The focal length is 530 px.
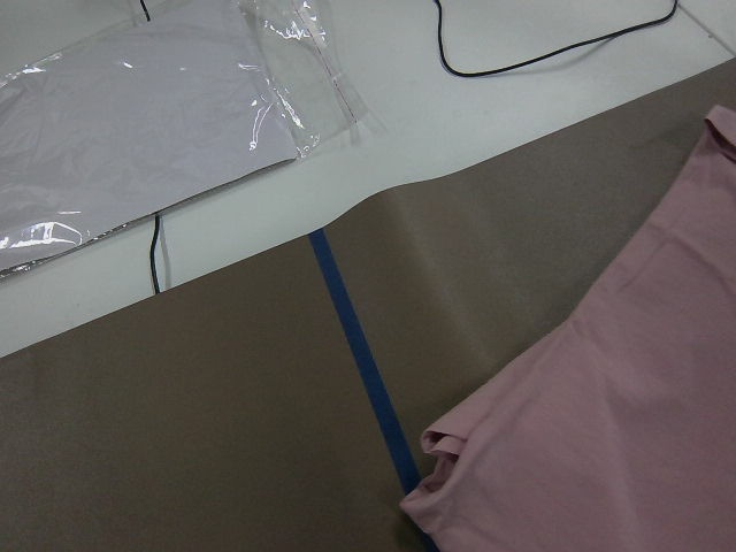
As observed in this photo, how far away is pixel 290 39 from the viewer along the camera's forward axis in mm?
598

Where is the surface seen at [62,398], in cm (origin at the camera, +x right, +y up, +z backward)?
(-18.3, -7.1, -31.9)

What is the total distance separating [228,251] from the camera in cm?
47.8

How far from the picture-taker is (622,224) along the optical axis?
12.19 inches

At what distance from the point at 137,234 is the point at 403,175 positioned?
0.26 metres

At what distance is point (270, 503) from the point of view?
0.27m

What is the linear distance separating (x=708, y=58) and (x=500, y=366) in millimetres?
407

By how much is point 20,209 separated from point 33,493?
0.35 meters

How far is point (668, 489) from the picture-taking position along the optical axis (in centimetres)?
24.4

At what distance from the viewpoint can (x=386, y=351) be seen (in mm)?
298

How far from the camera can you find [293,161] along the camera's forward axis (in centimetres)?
51.5

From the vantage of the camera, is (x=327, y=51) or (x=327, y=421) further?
(x=327, y=51)

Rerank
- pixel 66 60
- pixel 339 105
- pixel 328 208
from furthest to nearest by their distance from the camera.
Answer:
pixel 66 60, pixel 339 105, pixel 328 208

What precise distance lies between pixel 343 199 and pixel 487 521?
30.9cm

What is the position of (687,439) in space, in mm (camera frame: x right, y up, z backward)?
(151, -76, -252)

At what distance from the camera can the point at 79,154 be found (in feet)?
1.84

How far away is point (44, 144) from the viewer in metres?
0.58

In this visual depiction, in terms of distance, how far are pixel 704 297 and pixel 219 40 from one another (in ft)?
1.82

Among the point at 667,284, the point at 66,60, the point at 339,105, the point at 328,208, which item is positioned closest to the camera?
the point at 667,284

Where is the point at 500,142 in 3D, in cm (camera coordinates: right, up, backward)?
(12.0, 12.4, -48.5)

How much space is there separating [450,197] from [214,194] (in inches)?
10.45

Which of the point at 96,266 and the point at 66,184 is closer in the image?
the point at 96,266

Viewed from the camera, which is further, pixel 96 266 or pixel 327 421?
pixel 96 266
